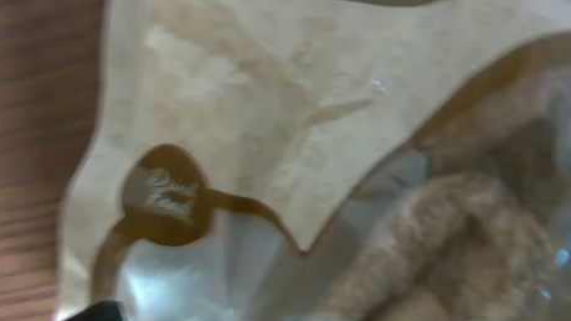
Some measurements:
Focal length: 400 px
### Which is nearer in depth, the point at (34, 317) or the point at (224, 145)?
point at (224, 145)

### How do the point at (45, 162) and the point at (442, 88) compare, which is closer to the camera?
point at (442, 88)

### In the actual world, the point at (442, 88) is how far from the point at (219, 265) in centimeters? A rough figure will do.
7

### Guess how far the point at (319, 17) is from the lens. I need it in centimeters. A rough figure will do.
9

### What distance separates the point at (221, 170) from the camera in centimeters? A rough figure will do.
10

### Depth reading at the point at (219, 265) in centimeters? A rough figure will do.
10

